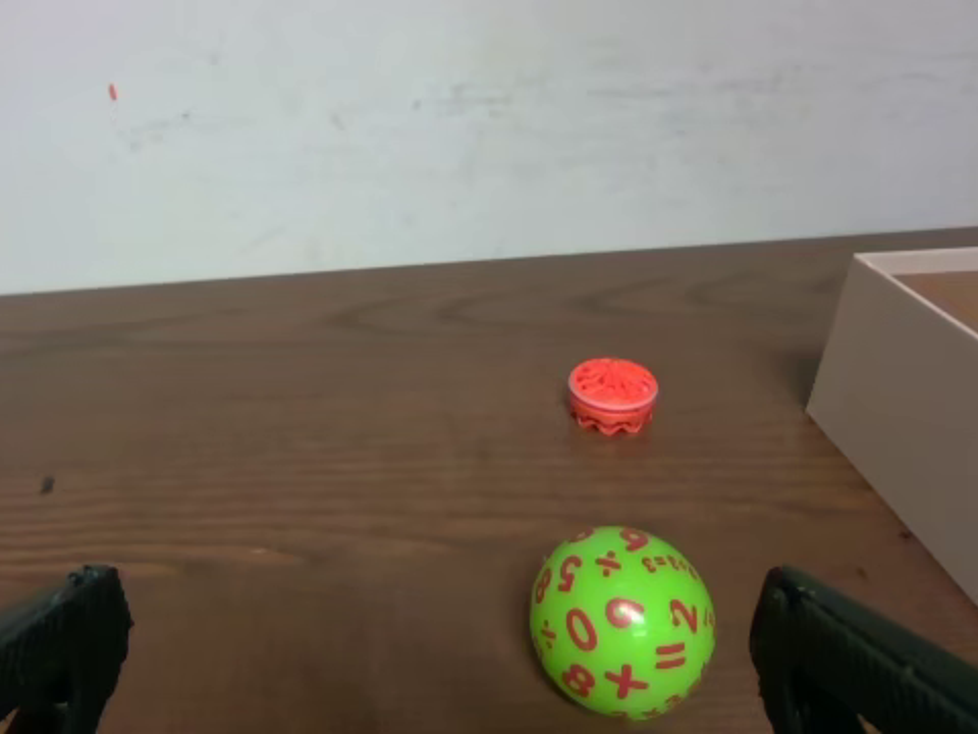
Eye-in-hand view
If you compare the orange disc and the green ball, the one nearest the gripper jaws is the green ball.
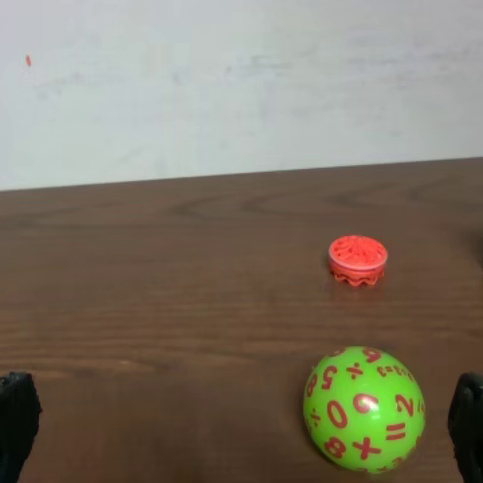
If you compare the green ball and the orange disc, the one nearest the gripper jaws is the green ball.
